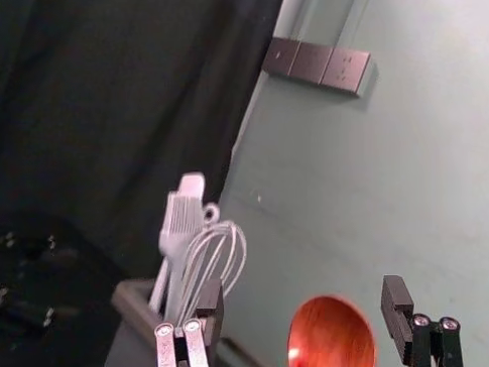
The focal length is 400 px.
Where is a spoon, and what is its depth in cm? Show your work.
Location: (331, 339)
Edges: (289, 332), (373, 337)
Size in the image = √((373 − 289)² + (337 − 332)²) = 84 px
Real size ≈ 5.5 cm
Distance = focal length × real size / size in the image = 400 × 5.5 / 84 = 26.2 cm
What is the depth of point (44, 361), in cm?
42.4
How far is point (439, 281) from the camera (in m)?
0.705
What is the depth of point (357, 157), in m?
0.834
